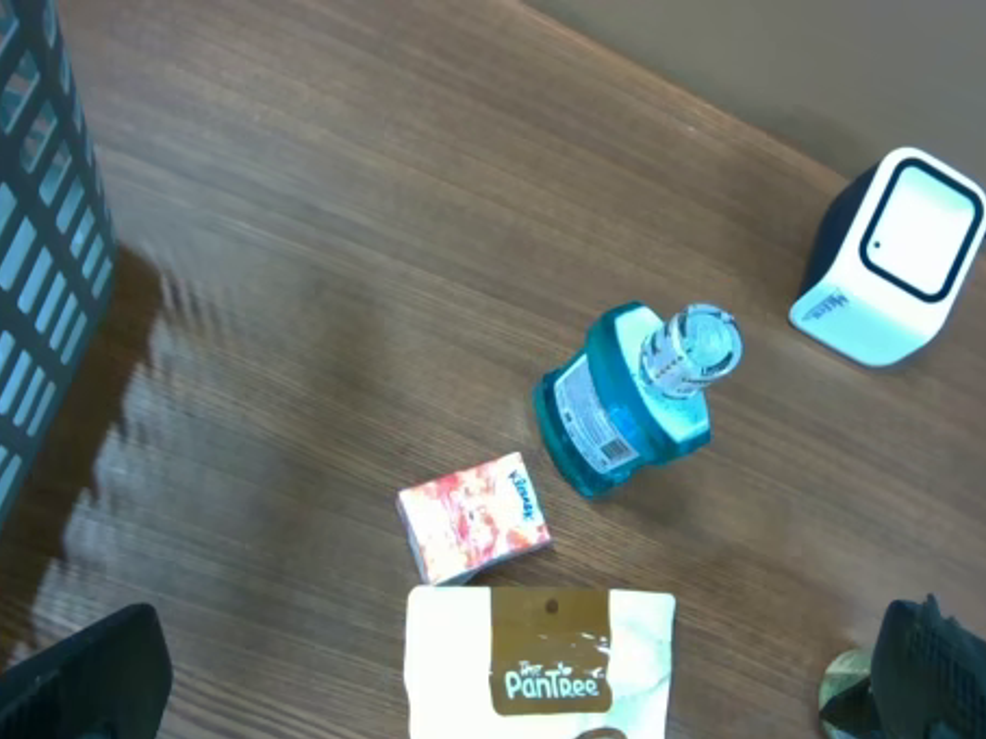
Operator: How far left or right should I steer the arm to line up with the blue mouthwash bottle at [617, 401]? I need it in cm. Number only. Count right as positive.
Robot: 4.3
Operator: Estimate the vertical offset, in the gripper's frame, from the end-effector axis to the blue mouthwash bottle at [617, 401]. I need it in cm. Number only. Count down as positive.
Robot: 7.3
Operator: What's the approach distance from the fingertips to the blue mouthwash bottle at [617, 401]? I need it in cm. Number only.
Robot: 21.7
